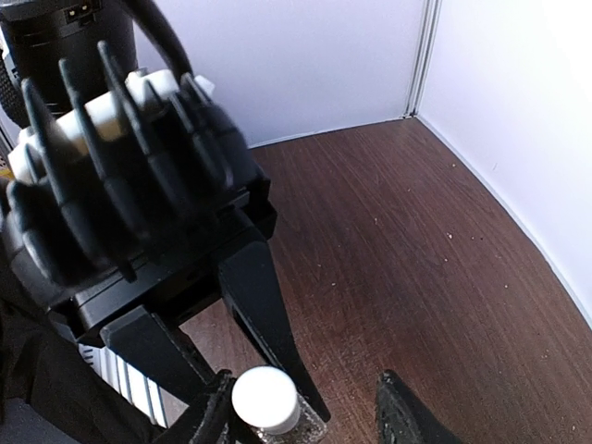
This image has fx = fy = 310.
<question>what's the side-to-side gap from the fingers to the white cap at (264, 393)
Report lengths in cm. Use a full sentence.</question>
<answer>The off-center distance of the white cap at (264, 393) from the gripper centerline is 1.0 centimetres to the left.</answer>
